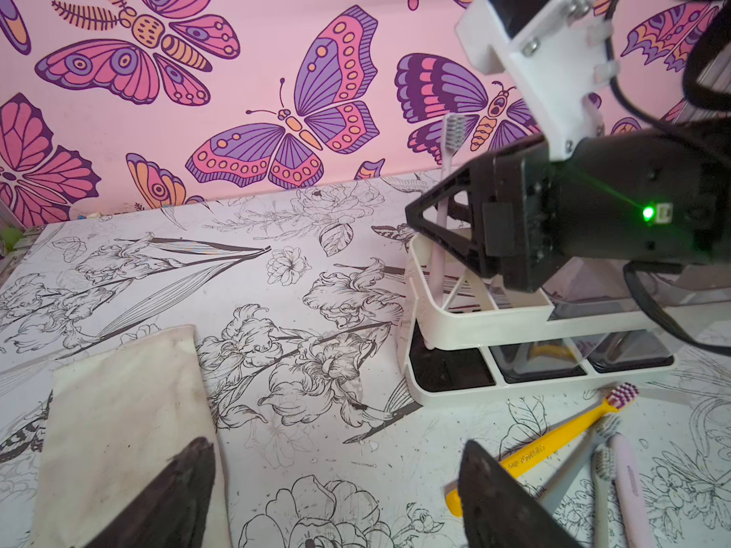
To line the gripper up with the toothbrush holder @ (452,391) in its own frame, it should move 9.5 cm to the right and 10.6 cm down.
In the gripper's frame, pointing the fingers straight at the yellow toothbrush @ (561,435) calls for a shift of 17.4 cm to the right and 12.5 cm down.
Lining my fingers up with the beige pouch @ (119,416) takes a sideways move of 18.2 cm to the left.
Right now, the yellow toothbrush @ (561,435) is 23.8 cm from the gripper tips.
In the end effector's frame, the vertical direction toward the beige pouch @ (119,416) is down.
